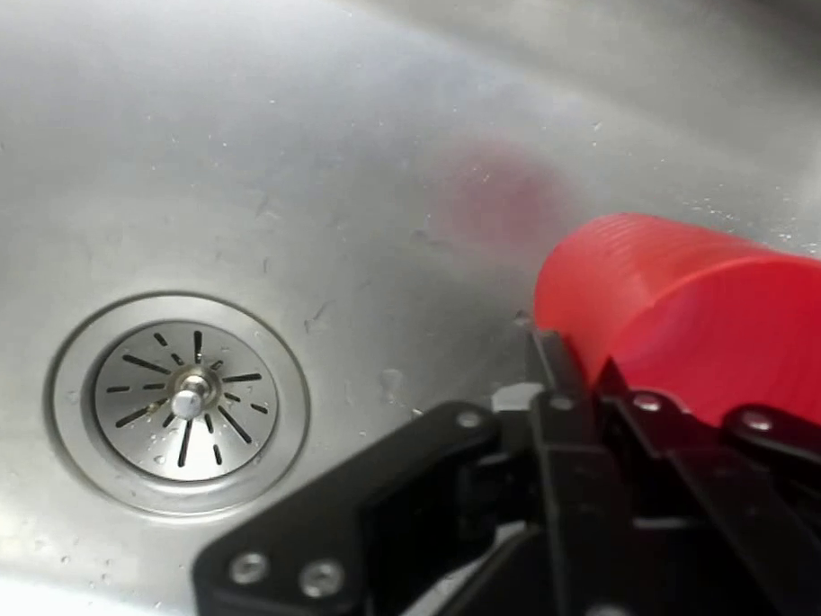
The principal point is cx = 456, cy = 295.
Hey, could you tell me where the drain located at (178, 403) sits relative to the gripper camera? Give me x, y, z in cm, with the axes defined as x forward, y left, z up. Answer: [31.8, 13.2, -5.2]
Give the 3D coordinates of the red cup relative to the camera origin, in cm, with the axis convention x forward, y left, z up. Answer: [20.1, -8.4, -0.8]
